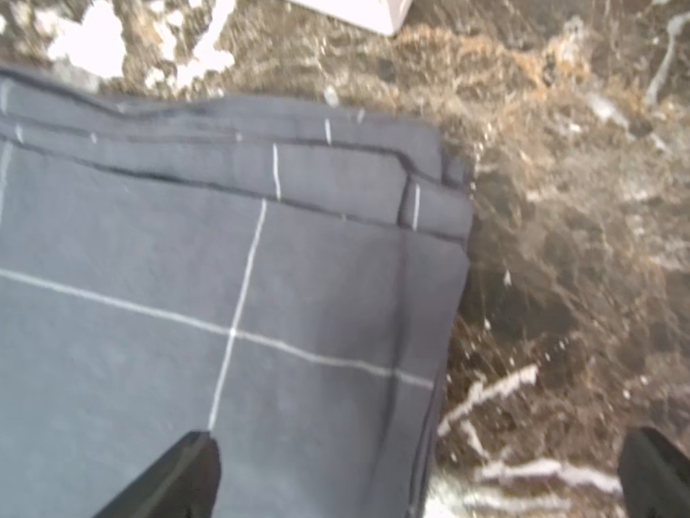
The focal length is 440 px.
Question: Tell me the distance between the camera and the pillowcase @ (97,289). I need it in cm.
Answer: 17.8 centimetres

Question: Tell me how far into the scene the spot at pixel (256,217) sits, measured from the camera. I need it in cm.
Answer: 16.6 centimetres

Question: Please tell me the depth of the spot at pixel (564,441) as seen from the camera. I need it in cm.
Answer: 13.8 centimetres

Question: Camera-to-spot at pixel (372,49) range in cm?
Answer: 15.8 centimetres

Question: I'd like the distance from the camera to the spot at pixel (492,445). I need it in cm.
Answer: 14.3 centimetres

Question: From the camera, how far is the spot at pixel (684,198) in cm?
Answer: 12.9 centimetres

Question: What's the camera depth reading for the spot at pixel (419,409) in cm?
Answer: 15.0 centimetres

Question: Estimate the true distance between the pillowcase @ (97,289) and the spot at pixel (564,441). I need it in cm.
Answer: 17.0 centimetres

